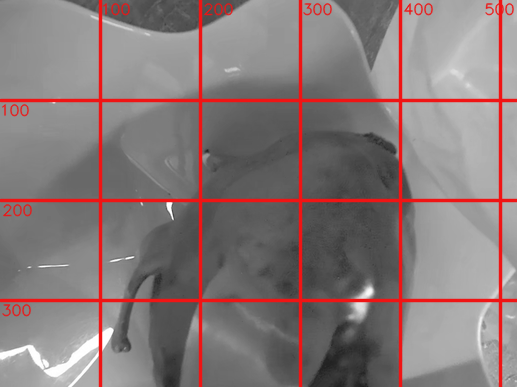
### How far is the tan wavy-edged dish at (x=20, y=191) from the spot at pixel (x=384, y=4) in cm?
distance from the tan wavy-edged dish at (x=20, y=191) to the spot at pixel (x=384, y=4) is roughly 19.0 cm

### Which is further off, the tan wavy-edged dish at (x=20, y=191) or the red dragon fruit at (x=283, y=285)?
Of the tan wavy-edged dish at (x=20, y=191) and the red dragon fruit at (x=283, y=285), the more remote from the camera is the tan wavy-edged dish.

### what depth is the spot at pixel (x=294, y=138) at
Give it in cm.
The camera's distance to the spot at pixel (x=294, y=138) comes out to 10.5 cm.

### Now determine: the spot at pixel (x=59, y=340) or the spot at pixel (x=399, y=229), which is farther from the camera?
Depth comparison of the spot at pixel (x=59, y=340) and the spot at pixel (x=399, y=229): the farther is the spot at pixel (x=59, y=340).

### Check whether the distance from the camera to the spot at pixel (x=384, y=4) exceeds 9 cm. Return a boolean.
true

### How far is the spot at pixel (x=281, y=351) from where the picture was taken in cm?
In camera coordinates, the spot at pixel (x=281, y=351) has a depth of 7.2 cm.

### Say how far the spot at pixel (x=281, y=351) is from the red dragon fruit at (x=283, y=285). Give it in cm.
The Euclidean distance from the spot at pixel (x=281, y=351) to the red dragon fruit at (x=283, y=285) measures 1.4 cm.

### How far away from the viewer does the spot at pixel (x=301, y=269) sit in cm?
In this image, the depth of the spot at pixel (x=301, y=269) is roughly 7.8 cm.

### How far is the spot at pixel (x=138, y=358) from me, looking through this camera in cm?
The camera depth at the spot at pixel (x=138, y=358) is 17.2 cm.

